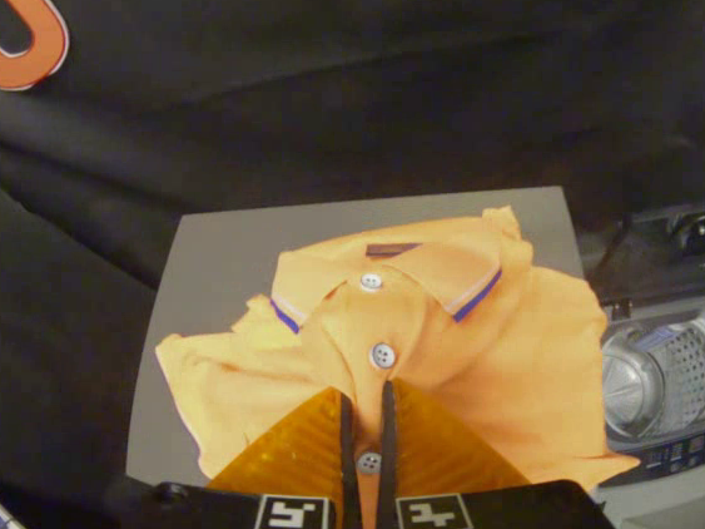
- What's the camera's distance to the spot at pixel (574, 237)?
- Estimated at 28.3 cm.
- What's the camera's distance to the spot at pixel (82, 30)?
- Estimated at 37.7 cm.
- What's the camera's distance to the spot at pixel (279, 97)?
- Estimated at 55.7 cm.
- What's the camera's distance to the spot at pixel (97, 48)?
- Estimated at 41.5 cm.
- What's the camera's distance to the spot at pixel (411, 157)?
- Estimated at 70.6 cm.
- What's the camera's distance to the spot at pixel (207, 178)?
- Estimated at 73.7 cm.
